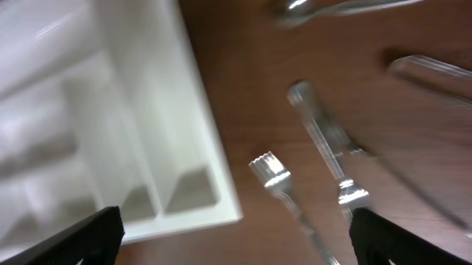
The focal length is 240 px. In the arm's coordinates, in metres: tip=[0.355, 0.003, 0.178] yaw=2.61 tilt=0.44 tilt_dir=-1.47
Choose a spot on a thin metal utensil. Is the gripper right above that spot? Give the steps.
Thin metal utensil: pixel (343, 142)
Spot straight below the gripper: (278, 149)
Error right in the image ≈ 0.069 m
Error up in the image ≈ 0.011 m
Image right, in the arm's axes = (cos(yaw), sin(yaw)) = (cos(2.61), sin(2.61)) = (-0.862, 0.507)
Image up, in the arm's axes = (-sin(yaw), cos(yaw)) = (-0.507, -0.862)
Move = error right · image right + error up · image up = 0.069 · (-0.862, 0.507) + 0.011 · (-0.507, -0.862) = (-0.065, 0.026) m
Target = tip + move = (0.355, 0.003) + (-0.065, 0.026) = (0.290, 0.029) m
Distance to move = √((-0.065)² + 0.026²) = 0.070 m
Lined up (within 0.02 m)? 0.070 ≥ 0.02, so no
